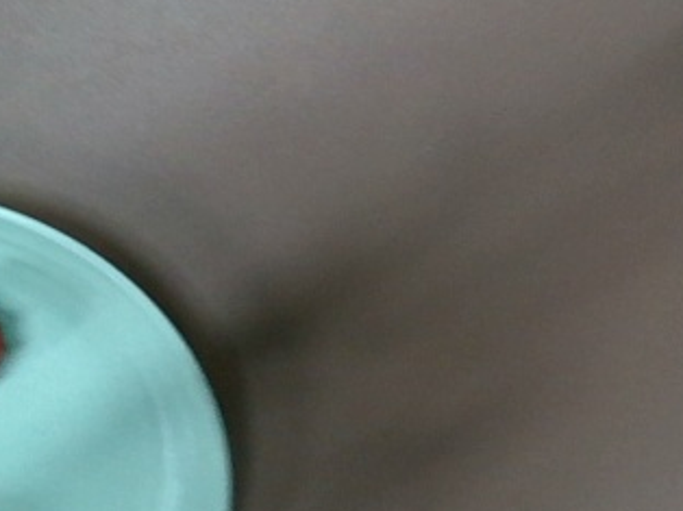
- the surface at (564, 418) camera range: 323 mm.
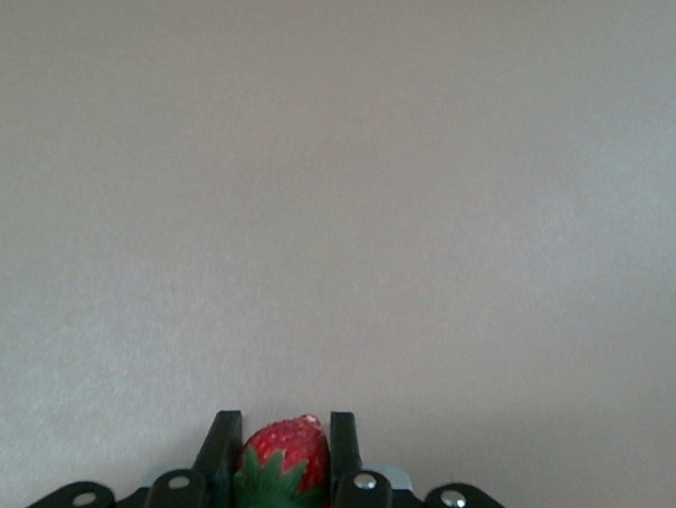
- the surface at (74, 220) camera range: 170 mm.
